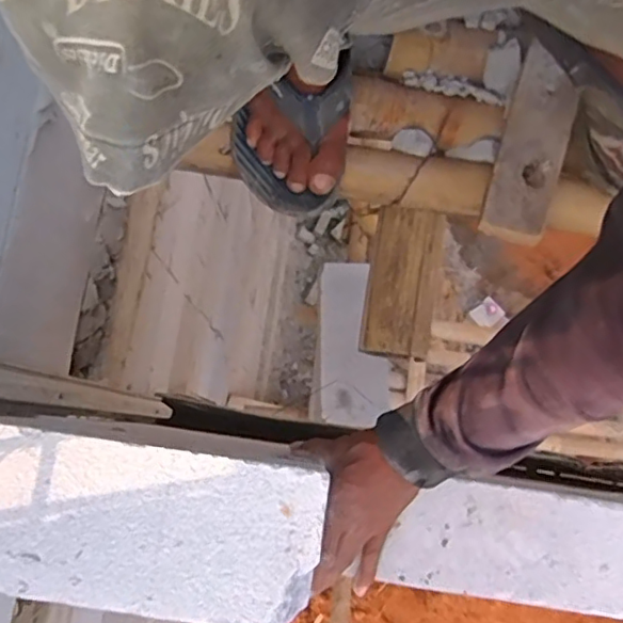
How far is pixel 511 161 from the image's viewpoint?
573 millimetres

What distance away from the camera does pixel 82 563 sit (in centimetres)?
37.3

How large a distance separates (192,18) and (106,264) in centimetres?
63.0

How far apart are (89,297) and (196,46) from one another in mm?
615

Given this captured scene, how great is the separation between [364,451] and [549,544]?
8.06 inches

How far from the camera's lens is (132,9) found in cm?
17.3

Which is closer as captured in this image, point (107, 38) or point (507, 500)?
point (107, 38)

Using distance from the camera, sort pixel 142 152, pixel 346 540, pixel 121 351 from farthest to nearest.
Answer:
pixel 121 351
pixel 346 540
pixel 142 152

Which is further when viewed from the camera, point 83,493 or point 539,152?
point 539,152

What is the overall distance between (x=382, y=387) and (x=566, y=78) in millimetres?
1395

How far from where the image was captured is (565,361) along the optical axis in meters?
0.413

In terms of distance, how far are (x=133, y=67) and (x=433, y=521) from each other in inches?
19.82

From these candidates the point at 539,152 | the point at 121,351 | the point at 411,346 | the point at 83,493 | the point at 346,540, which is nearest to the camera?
the point at 83,493

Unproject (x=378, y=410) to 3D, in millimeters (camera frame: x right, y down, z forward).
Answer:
(197, 294, 1866)

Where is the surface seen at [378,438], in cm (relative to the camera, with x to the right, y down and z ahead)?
(5.5, 10.6, 52.2)

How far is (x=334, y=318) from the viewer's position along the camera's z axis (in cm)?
191.4

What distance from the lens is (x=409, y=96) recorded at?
621 mm

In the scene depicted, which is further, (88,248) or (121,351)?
(121,351)

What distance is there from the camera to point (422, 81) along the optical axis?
24.79 inches

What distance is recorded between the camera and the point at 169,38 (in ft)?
0.600

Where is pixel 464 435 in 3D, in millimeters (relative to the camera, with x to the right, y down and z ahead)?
(115, 94, 475)

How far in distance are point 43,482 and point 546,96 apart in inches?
20.89

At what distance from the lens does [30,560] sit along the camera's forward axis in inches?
14.70
